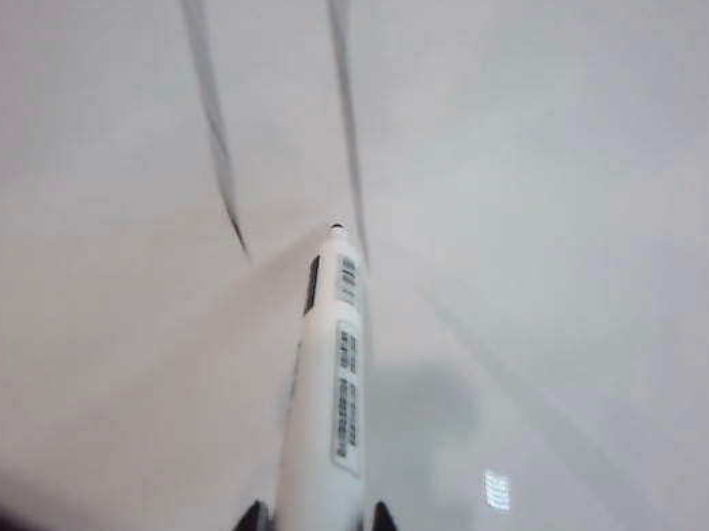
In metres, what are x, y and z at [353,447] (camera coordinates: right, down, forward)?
(0.000, 0.033, 0.110)

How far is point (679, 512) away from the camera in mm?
229

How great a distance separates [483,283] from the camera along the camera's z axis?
215mm

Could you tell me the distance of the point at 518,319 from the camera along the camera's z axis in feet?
0.711

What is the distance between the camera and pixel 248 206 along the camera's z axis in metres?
0.245

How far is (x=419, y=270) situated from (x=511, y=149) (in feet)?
0.191

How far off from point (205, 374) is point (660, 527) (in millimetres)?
217

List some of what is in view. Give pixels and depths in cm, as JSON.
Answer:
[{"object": "pen", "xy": [327, 402], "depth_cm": 11.8}]

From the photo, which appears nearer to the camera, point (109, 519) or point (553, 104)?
point (553, 104)

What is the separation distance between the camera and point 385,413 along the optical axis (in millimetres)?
273

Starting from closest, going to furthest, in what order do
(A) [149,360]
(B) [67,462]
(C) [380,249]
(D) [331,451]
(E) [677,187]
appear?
(D) [331,451] < (E) [677,187] < (C) [380,249] < (A) [149,360] < (B) [67,462]

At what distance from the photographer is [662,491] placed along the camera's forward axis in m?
0.227

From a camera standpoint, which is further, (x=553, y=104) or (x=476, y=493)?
(x=476, y=493)

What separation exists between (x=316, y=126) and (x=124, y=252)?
132mm

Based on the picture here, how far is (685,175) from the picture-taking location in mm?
168

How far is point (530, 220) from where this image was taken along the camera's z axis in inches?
7.68

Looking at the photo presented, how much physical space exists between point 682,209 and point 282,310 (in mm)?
161

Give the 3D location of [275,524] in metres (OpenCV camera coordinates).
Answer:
(-0.012, 0.038, 0.091)
